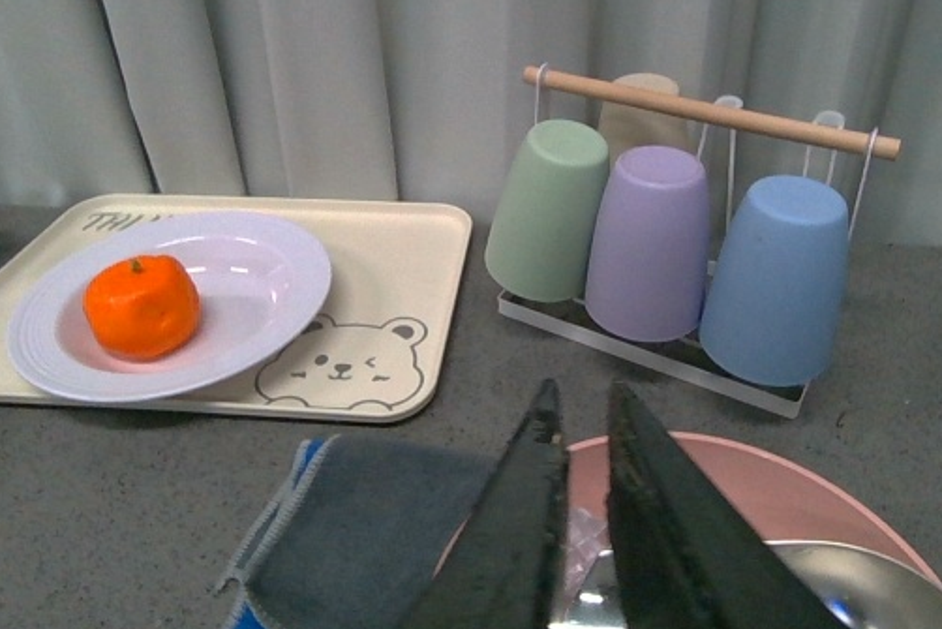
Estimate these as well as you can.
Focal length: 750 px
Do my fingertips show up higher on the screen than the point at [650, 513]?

Yes.

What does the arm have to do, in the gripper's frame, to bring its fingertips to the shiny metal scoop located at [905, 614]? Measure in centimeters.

Right: 13.3 cm / down: 17.7 cm / forward: 8.2 cm.

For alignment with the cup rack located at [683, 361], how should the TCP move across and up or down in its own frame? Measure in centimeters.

Right: 11.5 cm / down: 26.7 cm.

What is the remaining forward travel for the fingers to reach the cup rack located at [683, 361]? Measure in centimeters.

32.6 cm.

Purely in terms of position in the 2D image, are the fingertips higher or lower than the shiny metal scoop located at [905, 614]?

Higher.

